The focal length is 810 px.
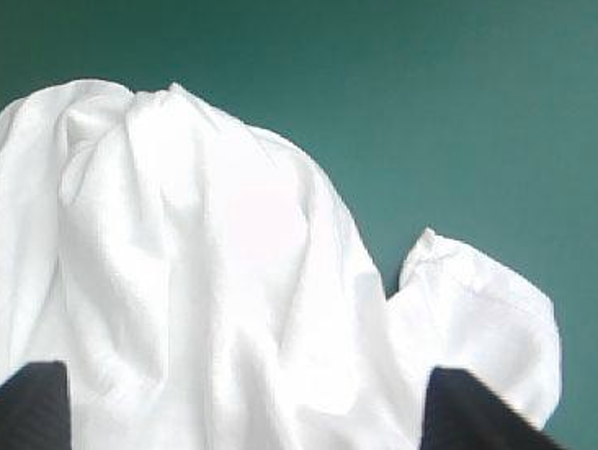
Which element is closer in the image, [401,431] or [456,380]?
[456,380]

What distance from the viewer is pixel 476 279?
36.0 cm

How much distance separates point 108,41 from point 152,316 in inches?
6.24

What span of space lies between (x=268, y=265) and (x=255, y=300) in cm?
1.6

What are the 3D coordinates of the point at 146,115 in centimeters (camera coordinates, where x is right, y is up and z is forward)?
(-6.5, 4.7, 33.9)

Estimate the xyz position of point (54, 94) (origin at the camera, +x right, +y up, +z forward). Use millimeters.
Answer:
(-114, 61, 369)

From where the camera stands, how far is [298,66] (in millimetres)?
416

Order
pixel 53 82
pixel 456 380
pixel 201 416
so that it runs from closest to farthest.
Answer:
pixel 456 380 → pixel 201 416 → pixel 53 82

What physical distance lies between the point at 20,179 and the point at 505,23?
0.860 ft

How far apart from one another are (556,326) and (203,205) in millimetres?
167

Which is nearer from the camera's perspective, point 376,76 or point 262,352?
point 262,352

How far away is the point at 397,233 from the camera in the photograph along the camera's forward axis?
0.384 metres

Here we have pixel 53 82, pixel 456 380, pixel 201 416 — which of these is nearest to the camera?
pixel 456 380

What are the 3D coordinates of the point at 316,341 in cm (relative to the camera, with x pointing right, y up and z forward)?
(0.7, -4.8, 33.6)

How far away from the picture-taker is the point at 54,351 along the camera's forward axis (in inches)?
13.04

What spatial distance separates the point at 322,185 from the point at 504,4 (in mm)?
165

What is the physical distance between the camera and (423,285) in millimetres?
353

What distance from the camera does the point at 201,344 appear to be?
1.110ft

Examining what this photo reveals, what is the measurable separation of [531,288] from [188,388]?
0.517 feet

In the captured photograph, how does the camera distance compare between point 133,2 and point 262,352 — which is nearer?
point 262,352

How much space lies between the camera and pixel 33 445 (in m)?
0.100

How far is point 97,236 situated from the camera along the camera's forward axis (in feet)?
1.110

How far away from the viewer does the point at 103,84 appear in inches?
14.41
